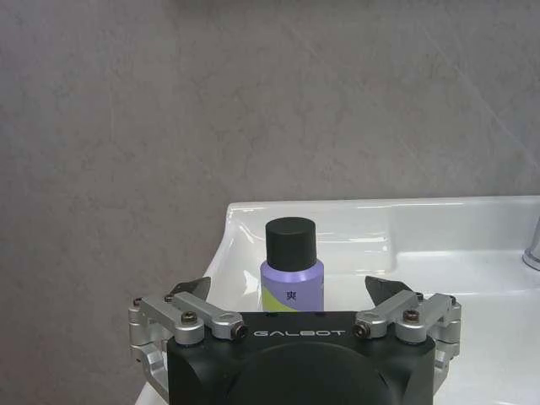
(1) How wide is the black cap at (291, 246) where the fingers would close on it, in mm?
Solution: about 33 mm
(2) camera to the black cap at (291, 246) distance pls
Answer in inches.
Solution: about 8.5 in
